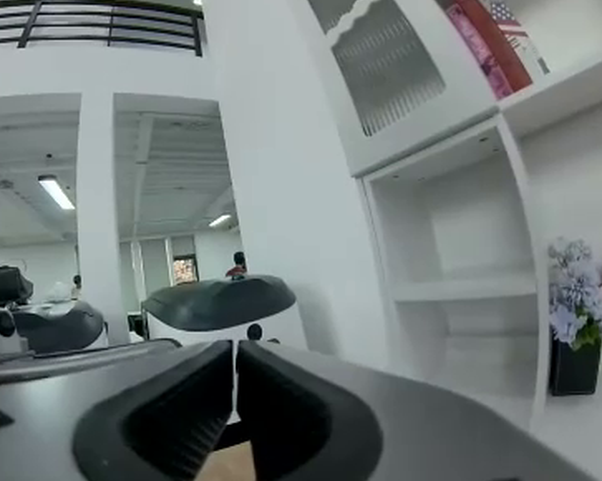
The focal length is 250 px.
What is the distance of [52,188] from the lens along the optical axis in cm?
171.7

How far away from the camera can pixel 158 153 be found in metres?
2.213

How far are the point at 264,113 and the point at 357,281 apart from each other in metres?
0.904

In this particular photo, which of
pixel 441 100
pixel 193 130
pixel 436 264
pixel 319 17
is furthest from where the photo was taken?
pixel 193 130

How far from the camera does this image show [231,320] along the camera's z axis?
0.685 meters

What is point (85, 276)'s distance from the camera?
0.958 metres

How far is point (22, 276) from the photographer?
1.548 ft

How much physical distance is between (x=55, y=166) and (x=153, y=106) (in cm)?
142.2

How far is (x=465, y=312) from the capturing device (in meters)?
0.600

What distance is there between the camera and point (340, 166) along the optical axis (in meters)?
0.858

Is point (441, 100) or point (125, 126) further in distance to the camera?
point (125, 126)

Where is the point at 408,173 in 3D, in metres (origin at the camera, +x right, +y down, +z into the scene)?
(0.223, -0.131, 0.501)

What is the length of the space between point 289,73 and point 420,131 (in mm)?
837

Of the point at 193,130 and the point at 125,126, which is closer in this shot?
the point at 125,126

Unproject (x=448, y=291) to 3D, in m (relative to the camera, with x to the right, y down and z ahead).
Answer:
(0.256, 0.089, 0.424)

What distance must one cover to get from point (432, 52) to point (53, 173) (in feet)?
9.652

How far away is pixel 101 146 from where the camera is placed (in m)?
1.062

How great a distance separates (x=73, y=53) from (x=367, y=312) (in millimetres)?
2189

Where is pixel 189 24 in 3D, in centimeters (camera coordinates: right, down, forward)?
(-90.2, -194.6, 160.6)

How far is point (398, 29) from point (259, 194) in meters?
1.037

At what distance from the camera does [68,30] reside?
99.5 centimetres

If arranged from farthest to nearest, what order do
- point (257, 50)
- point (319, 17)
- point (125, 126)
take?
point (125, 126) → point (257, 50) → point (319, 17)
